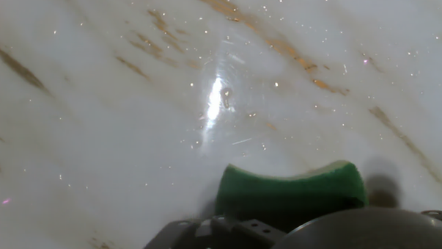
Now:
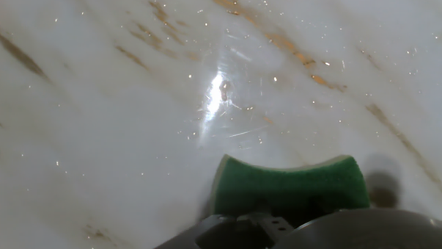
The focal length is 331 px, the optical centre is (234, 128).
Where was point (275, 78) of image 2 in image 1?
[276, 84]
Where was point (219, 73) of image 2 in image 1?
[219, 80]
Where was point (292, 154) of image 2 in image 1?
[296, 160]
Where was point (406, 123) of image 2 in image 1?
[409, 125]
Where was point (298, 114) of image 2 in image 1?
[301, 119]
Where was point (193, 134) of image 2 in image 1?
[196, 142]
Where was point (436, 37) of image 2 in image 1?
[436, 37]
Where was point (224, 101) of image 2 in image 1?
[226, 109]
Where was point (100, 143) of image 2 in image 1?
[103, 155]
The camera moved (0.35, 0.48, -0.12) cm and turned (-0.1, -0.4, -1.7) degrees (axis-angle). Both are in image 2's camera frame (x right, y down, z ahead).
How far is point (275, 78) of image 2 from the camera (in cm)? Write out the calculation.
Match in image 1: (276, 84)
Lens distortion: small
Corrected for the turn = (276, 84) rotated by (0.1, 0.4, 1.7) degrees = (280, 85)
Parallax in y = 85 - 78 = 7 px, too small to triangulate
Estimated depth ≈ 23.9 cm
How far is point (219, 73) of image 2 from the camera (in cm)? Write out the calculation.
Match in image 1: (219, 80)
Lens distortion: small
Corrected for the turn = (219, 80) rotated by (0.1, 0.4, 1.7) degrees = (223, 79)
Parallax in y = 79 - 73 = 6 px, too small to triangulate
Estimated depth ≈ 23.8 cm
